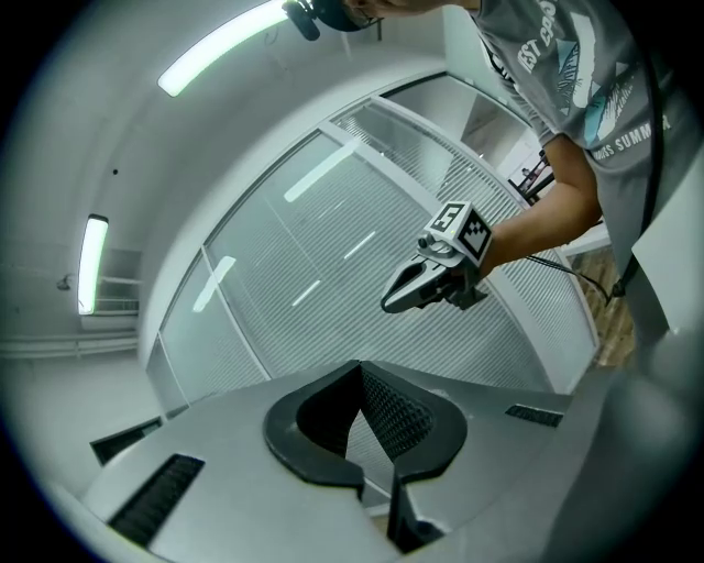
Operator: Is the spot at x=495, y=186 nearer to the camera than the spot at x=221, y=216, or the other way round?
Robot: The spot at x=495, y=186
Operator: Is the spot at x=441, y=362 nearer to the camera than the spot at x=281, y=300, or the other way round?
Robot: The spot at x=441, y=362
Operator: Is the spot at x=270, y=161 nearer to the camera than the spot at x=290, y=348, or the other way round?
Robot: The spot at x=290, y=348
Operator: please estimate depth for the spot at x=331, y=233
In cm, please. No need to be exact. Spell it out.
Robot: Eighty-four centimetres
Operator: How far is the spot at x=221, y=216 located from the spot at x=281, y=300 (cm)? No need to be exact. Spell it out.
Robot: Eighty-two centimetres
